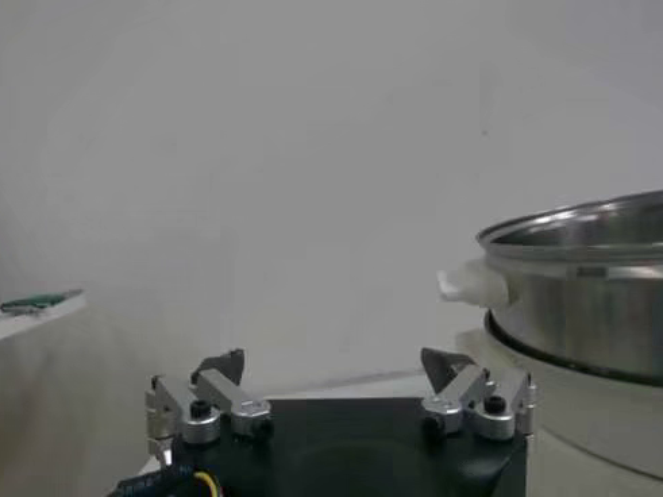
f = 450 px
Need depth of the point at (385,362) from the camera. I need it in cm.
67.0
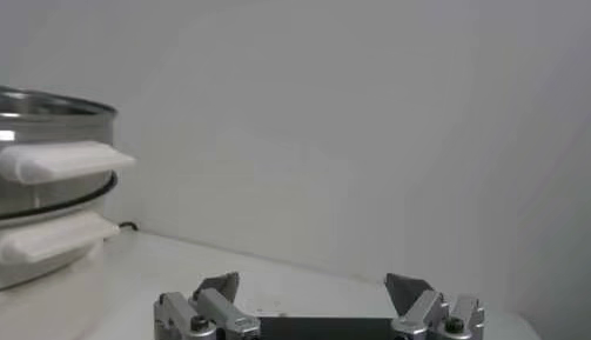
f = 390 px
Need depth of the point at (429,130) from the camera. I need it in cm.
54.3
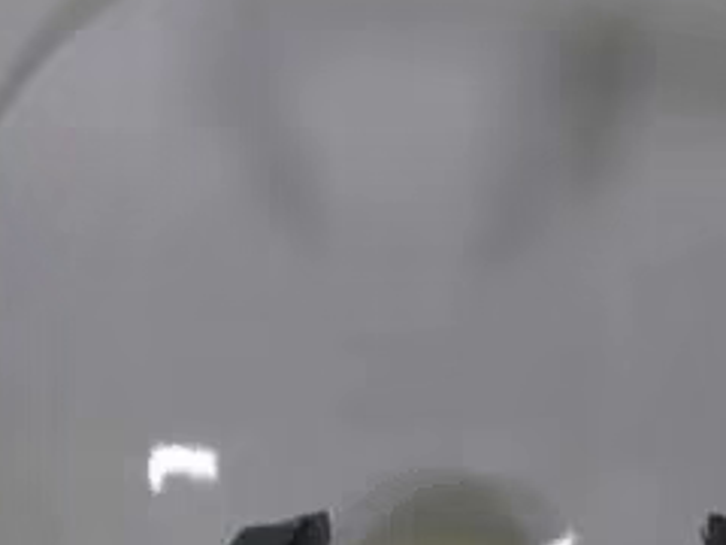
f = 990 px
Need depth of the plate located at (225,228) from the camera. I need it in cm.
32.2
